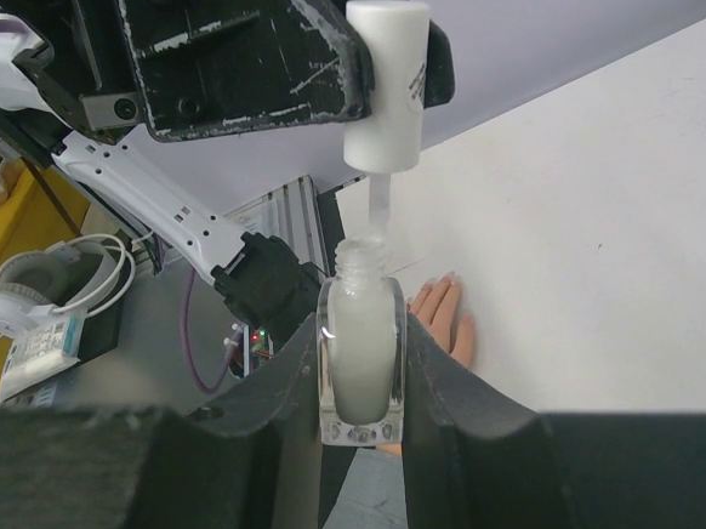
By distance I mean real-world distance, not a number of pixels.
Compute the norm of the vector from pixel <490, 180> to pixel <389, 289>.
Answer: ~21.8 inches
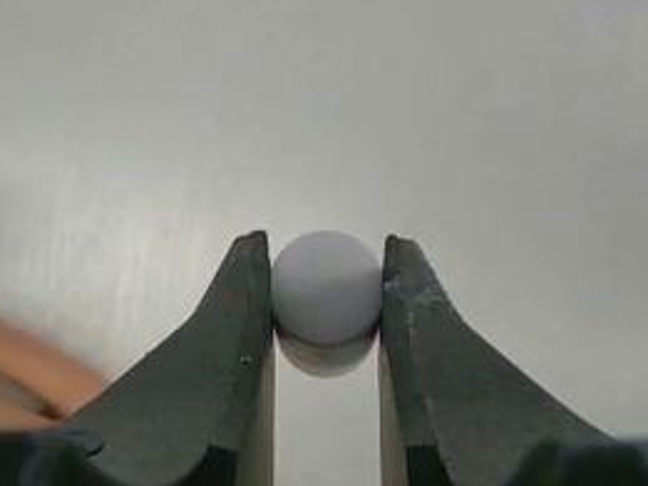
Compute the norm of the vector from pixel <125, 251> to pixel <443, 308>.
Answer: ~10.2 inches
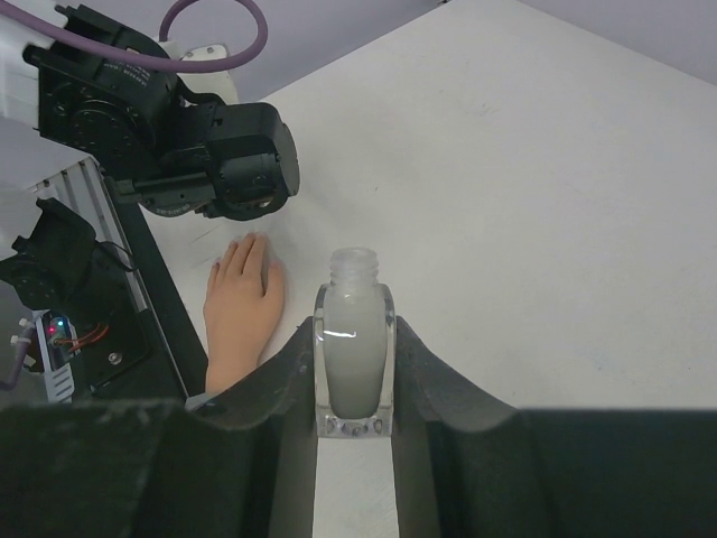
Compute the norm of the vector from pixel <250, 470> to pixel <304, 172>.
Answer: ~22.4 inches
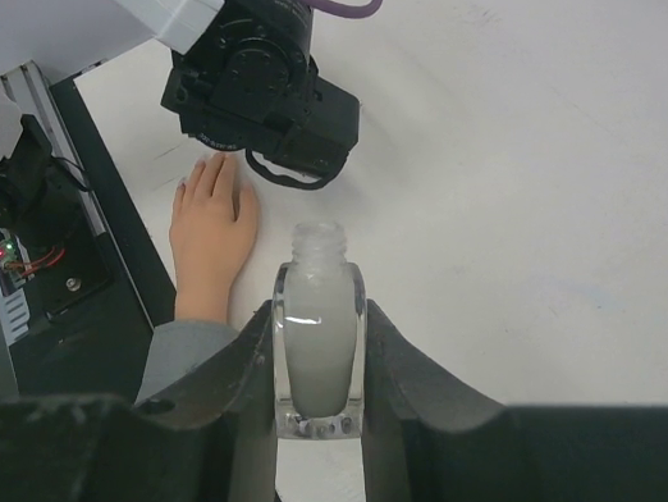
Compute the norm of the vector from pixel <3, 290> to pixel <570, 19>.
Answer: ~27.5 inches
